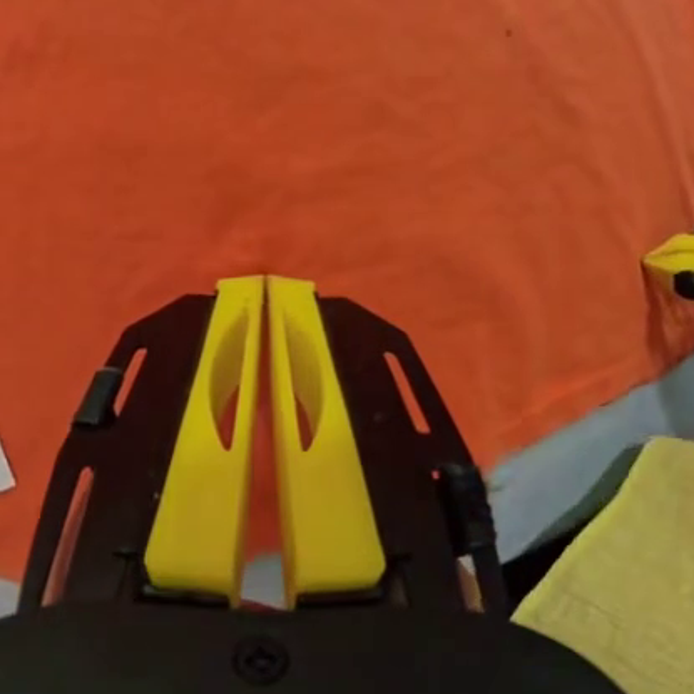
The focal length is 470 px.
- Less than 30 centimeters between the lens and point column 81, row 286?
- yep
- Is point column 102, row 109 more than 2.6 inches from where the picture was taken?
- yep
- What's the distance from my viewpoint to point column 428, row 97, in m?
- approximately 0.191 meters
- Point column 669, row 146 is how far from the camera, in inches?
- approximately 11.2 inches
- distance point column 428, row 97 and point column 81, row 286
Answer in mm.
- approximately 166 millimeters
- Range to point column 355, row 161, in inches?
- approximately 7.3 inches
